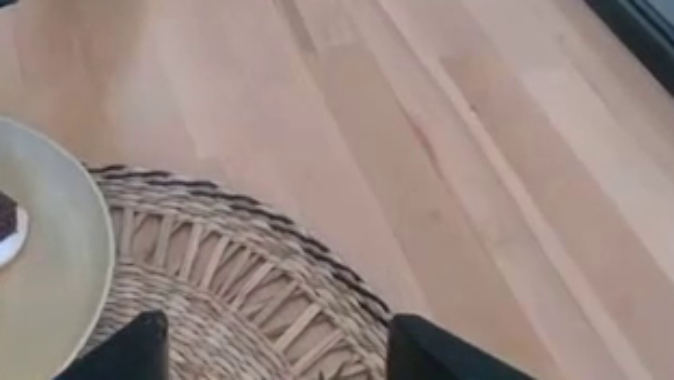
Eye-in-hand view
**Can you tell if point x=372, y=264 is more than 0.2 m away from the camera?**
yes

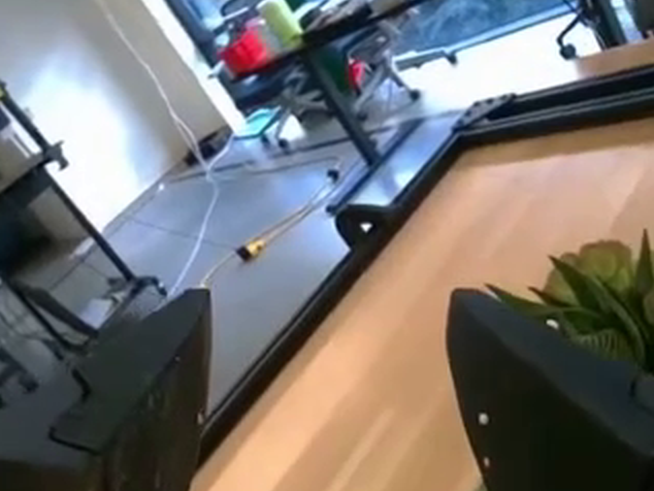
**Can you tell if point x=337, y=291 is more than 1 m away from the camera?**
no

